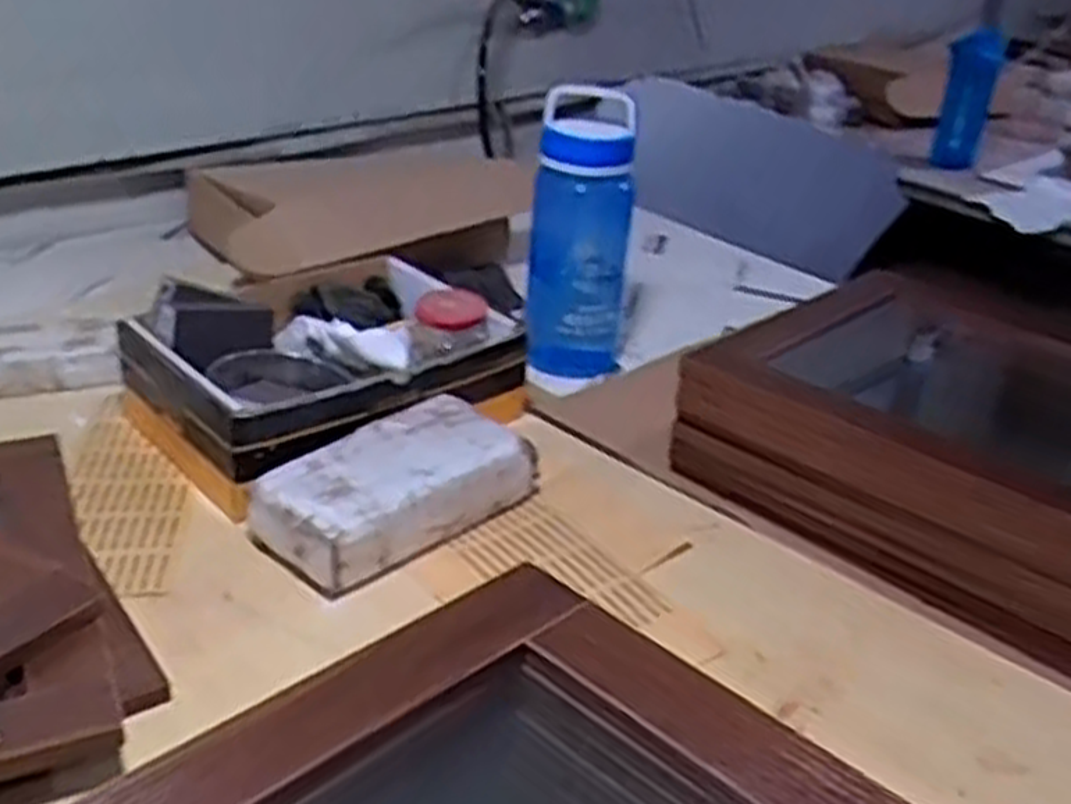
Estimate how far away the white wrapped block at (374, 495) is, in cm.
87.2
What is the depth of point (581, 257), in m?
1.10
